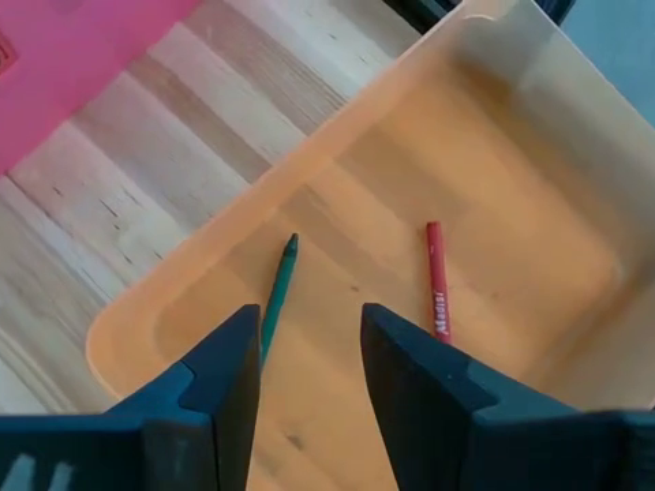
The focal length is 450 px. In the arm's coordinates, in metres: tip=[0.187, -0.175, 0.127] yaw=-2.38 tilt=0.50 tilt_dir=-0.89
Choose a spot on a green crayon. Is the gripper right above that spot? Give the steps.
Green crayon: at (280, 289)
Spot straight below the gripper: (282, 316)
Gap right in the picture: about -0.002 m
Gap up in the picture: about 0.014 m
Picture right, in the arm's axes = (cos(yaw), sin(yaw)) = (cos(-2.38), sin(-2.38)) = (-0.724, -0.690)
Picture up, in the arm's axes = (-sin(yaw), cos(yaw)) = (0.690, -0.724)
Move = gap right * picture right + gap up * picture up = -0.002 * (-0.724, -0.690) + 0.014 * (0.690, -0.724) = (0.011, -0.009) m
New position = tip + move = (0.187, -0.175) + (0.011, -0.009) = (0.198, -0.184) m
Distance to move = sqrt(0.011^2 + (-0.009)^2) = 0.014 m
Lined up (within 0.02 m)? 0.014 < 0.02, so yes
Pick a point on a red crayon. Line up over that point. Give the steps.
Red crayon: at (438, 278)
Spot straight below the gripper: (282, 316)
Gap right in the picture: about 0.088 m
Gap up in the picture: about 0.021 m
Picture right, in the arm's axes = (cos(yaw), sin(yaw)) = (cos(-2.38), sin(-2.38)) = (-0.724, -0.690)
Picture up, in the arm's axes = (-sin(yaw), cos(yaw)) = (0.690, -0.724)
Move = gap right * picture right + gap up * picture up = 0.088 * (-0.724, -0.690) + 0.021 * (0.690, -0.724) = (-0.049, -0.076) m
New position = tip + move = (0.187, -0.175) + (-0.049, -0.076) = (0.138, -0.251) m
Distance to move = sqrt((-0.049)^2 + (-0.076)^2) = 0.090 m
Lined up before the move (within 0.02 m)? 0.090 >= 0.02, so no
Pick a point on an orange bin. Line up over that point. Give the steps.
Orange bin: at (512, 162)
Spot straight below the gripper: (282, 316)
Gap right in the picture: about 0.137 m
Gap up in the picture: about 0.092 m
Picture right, in the arm's axes = (cos(yaw), sin(yaw)) = (cos(-2.38), sin(-2.38)) = (-0.724, -0.690)
Picture up, in the arm's axes = (-sin(yaw), cos(yaw)) = (0.690, -0.724)
Move = gap right * picture right + gap up * picture up = 0.137 * (-0.724, -0.690) + 0.092 * (0.690, -0.724) = (-0.036, -0.161) m
New position = tip + move = (0.187, -0.175) + (-0.036, -0.161) = (0.151, -0.336) m
Distance to move = sqrt((-0.036)^2 + (-0.161)^2) = 0.165 m
Lined up before the move (within 0.02 m)? 0.165 >= 0.02, so no
